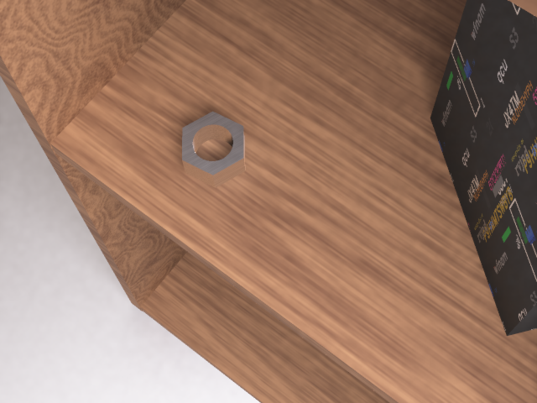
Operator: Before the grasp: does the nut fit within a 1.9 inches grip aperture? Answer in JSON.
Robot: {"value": true}
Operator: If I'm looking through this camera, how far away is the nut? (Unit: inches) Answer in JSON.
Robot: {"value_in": 15.3}
